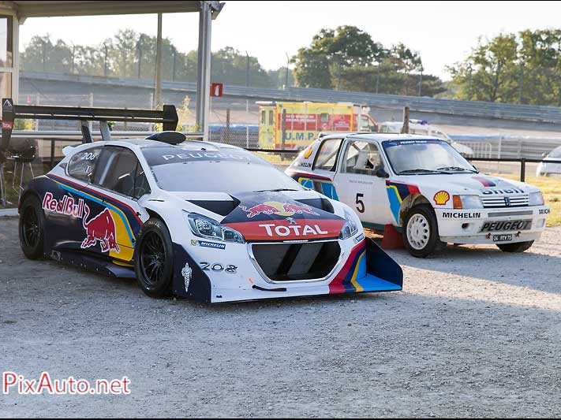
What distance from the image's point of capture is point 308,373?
5354 millimetres

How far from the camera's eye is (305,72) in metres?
40.4

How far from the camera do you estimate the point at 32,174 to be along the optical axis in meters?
13.4

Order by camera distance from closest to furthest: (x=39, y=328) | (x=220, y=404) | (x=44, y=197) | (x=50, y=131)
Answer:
(x=220, y=404), (x=39, y=328), (x=44, y=197), (x=50, y=131)

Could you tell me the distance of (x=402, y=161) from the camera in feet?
37.4

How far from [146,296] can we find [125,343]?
1678mm

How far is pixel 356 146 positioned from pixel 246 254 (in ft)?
16.8

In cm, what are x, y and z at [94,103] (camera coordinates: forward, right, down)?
(2602, -555, -318)

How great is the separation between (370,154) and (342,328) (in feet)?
17.5

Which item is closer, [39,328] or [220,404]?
[220,404]

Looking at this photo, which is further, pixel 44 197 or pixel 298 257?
pixel 44 197

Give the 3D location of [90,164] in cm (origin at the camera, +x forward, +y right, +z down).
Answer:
(877, -191, -46)

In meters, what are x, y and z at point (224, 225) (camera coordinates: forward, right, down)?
(7.17, -0.46, 0.13)

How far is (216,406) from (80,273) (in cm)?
444

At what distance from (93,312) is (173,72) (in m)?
12.9

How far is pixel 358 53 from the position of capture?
41.1 meters

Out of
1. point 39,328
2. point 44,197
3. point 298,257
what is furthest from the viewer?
point 44,197

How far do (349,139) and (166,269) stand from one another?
17.5ft

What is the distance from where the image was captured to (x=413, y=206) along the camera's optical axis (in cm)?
1092

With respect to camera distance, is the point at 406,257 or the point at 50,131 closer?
the point at 406,257

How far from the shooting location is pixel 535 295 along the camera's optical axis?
8333 millimetres

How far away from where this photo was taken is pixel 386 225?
11.2 metres

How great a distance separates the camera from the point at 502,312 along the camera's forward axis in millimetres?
7424
